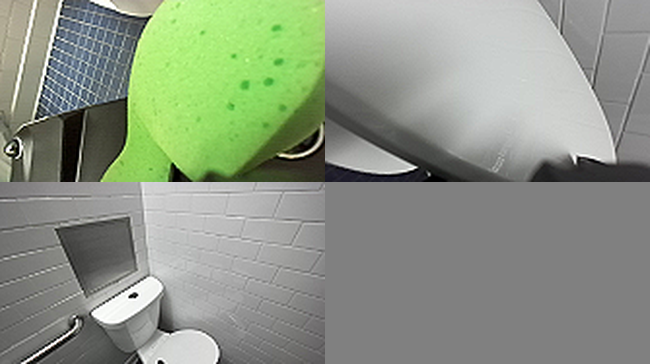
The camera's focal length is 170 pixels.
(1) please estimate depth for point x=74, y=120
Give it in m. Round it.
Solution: Roughly 0.37m.
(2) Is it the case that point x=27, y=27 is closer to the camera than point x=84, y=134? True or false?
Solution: False
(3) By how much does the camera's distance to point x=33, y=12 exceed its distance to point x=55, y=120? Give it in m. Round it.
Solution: Estimated 0.39m.
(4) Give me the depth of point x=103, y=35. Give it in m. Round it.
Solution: Looks like 0.66m.
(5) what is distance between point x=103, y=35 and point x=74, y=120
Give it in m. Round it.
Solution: 0.41m or so.
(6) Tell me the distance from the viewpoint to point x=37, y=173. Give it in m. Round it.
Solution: It's roughly 0.37m from the lens.
